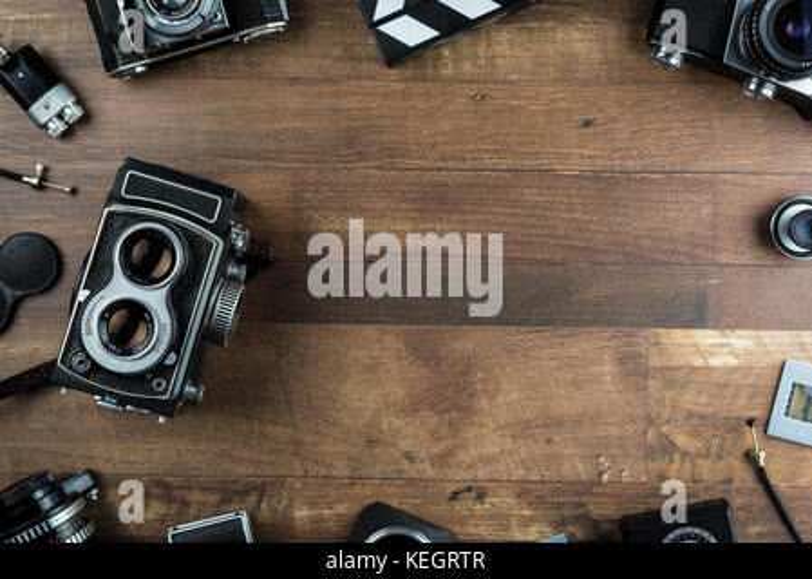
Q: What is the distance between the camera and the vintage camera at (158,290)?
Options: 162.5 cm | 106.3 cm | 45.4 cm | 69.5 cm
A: 69.5 cm
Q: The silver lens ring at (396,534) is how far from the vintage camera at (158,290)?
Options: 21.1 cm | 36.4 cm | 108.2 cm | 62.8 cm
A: 21.1 cm
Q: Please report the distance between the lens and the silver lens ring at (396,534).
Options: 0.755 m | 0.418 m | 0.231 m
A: 0.755 m
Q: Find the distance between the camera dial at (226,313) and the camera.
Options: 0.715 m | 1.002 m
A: 0.715 m
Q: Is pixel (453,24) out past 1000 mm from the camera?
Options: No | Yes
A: No
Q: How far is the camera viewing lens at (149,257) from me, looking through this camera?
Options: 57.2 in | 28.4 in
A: 28.4 in
